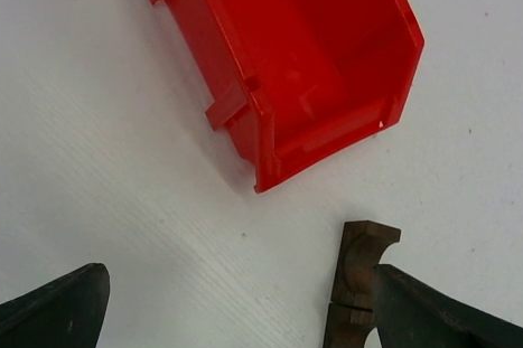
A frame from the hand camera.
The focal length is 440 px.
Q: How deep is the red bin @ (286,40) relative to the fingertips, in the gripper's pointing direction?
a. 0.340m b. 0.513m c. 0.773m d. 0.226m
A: d
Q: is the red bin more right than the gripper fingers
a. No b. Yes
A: b
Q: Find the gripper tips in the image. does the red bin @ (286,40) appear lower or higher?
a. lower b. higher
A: b
